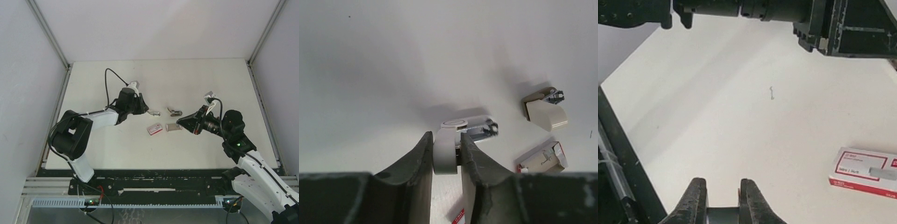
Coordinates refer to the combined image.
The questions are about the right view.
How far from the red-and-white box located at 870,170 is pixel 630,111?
42.6 centimeters.
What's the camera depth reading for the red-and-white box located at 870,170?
36.1 centimeters.
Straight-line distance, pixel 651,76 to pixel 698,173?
25.3 centimeters.
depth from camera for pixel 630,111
65.4 centimeters.
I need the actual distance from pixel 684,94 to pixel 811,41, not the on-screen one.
30.7 centimeters.
